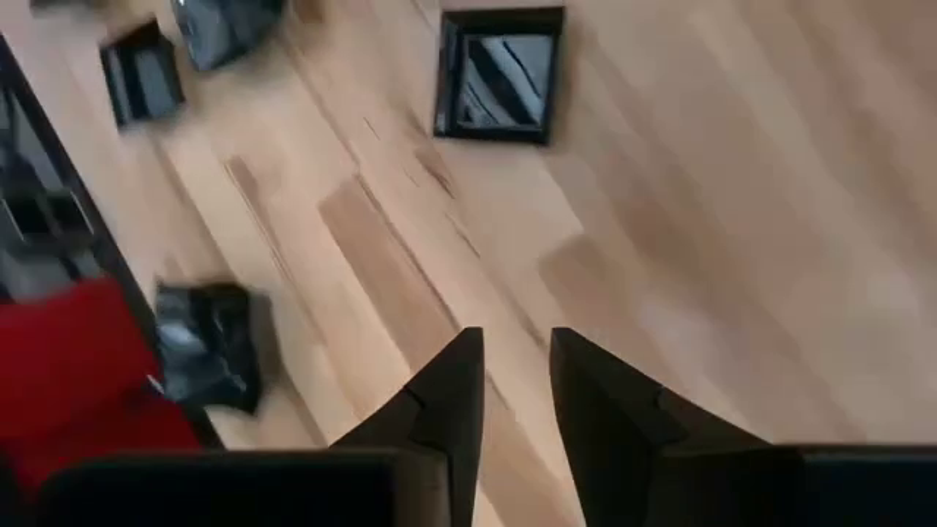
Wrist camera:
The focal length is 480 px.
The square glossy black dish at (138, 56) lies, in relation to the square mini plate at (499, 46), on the left side of it in the image.
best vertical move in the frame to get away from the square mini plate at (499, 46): down
